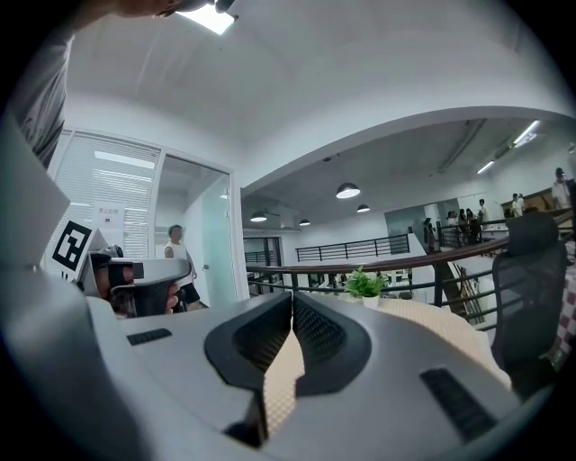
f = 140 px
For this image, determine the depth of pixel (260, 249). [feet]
around 23.0 feet
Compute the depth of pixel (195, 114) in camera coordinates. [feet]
around 4.7 feet
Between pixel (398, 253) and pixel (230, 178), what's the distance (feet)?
around 23.6 feet
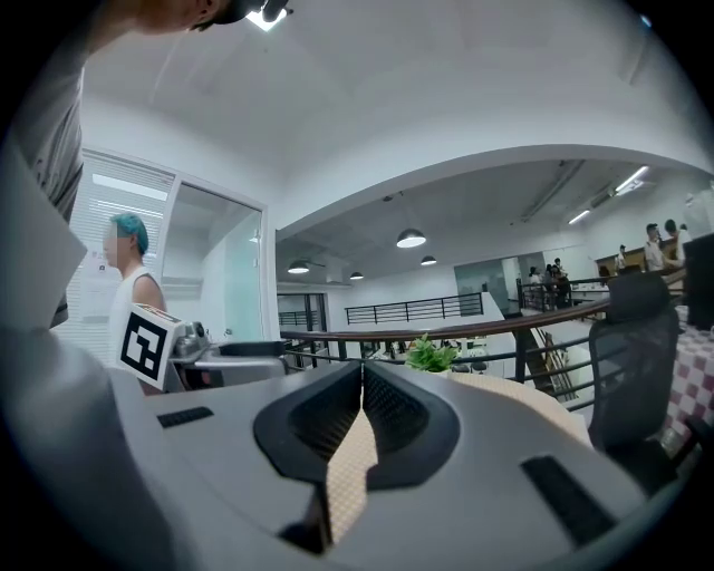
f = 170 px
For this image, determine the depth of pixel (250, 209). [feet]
around 5.2 feet
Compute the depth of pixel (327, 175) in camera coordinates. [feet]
around 5.1 feet
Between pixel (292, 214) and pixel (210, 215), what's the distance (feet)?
around 2.9 feet
